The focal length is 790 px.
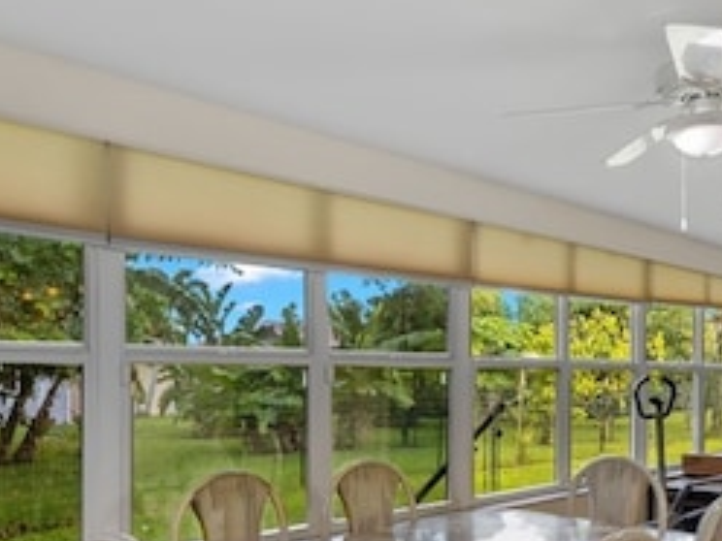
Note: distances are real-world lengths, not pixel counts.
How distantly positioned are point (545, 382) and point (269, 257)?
225 cm

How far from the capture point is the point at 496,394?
4.55 m

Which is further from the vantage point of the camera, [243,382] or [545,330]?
[545,330]

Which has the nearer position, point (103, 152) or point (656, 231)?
point (103, 152)

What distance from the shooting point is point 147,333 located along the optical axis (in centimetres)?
317

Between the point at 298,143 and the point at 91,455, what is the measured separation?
1.54m

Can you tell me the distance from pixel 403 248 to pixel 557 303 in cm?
150

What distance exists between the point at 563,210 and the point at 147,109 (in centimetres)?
264

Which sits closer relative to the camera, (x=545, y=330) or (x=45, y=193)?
(x=45, y=193)

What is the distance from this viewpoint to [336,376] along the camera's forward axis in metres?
3.79

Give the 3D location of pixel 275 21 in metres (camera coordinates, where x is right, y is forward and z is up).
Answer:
(-0.24, 2.57, 0.72)

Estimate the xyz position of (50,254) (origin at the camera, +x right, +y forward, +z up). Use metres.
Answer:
(-1.08, 2.97, 0.03)

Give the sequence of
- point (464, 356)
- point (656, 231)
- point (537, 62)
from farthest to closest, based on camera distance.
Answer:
point (656, 231)
point (464, 356)
point (537, 62)

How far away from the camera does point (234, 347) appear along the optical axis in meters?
3.45

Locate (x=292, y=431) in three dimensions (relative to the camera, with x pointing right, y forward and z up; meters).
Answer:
(-0.30, 3.62, -0.75)

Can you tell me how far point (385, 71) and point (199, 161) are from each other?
2.71 ft

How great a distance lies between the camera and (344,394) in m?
3.82

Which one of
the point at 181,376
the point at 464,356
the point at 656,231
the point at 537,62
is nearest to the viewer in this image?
the point at 537,62

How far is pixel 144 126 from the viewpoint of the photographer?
3105mm

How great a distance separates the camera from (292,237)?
3.48 meters

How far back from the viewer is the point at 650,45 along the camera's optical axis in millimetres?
2523

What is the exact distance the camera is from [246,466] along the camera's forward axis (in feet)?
11.4

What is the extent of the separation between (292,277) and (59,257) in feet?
3.43
